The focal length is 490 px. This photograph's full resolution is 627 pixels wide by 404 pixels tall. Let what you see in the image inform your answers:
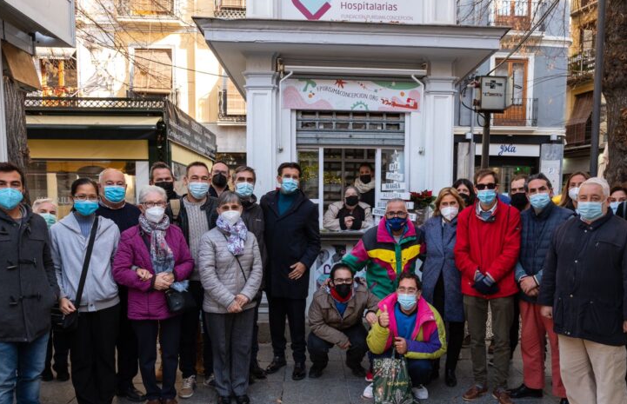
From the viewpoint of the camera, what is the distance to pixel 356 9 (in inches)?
272

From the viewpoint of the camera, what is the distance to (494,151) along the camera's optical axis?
20840 millimetres

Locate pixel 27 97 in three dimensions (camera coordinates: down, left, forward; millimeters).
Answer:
(-2400, 6629, 11641)

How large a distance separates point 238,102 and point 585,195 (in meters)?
18.6

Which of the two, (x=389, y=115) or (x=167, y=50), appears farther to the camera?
(x=167, y=50)

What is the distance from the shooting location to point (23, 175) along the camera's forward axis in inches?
151

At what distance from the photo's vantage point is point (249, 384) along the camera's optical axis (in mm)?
4659

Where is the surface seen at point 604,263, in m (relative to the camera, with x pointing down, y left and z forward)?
(0.43, -2.02, 3.38)

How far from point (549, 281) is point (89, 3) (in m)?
16.8

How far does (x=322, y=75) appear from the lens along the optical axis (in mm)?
6736

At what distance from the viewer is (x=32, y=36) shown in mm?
5514

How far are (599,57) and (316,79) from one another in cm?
391

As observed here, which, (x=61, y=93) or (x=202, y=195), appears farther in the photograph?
(x=61, y=93)

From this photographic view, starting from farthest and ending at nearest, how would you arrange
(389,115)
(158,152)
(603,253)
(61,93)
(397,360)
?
(61,93) → (158,152) → (389,115) → (397,360) → (603,253)

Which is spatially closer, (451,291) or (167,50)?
(451,291)

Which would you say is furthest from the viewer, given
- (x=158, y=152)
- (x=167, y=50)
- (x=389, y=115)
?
(x=167, y=50)

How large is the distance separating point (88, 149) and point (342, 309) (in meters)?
9.59

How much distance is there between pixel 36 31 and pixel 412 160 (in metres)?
4.71

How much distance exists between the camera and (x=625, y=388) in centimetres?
346

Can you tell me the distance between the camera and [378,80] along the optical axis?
6802mm

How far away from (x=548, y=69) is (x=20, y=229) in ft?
72.1

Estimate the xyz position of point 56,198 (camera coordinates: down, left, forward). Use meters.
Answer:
(-0.08, 6.84, 13.22)

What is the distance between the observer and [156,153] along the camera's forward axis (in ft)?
38.1
